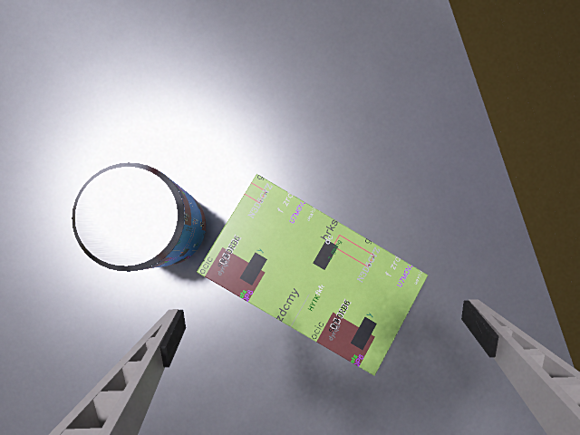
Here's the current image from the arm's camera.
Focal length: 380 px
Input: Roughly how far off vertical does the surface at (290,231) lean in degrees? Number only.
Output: 90
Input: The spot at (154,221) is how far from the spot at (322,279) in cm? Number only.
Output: 13.7
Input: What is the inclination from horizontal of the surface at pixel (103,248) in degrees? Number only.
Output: 0
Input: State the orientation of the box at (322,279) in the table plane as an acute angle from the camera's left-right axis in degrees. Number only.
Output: 30
